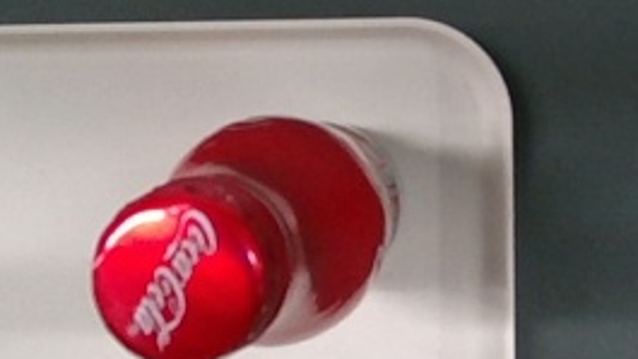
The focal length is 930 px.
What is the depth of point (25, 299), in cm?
32.6
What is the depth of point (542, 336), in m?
0.311
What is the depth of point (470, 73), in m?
0.315
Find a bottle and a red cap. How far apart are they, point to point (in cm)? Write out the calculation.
Bottle: at (261, 242), depth: about 16.1 cm
Red cap: at (191, 266), depth: about 15.9 cm
Gap across the image: about 1.2 cm
Depth gap = 16.1 - 15.9 = 0.2 cm
Total distance = sqrt(gap across the image^2 + depth gap^2) = sqrt(1.2^2 + 0.2^2) = 1.2 cm
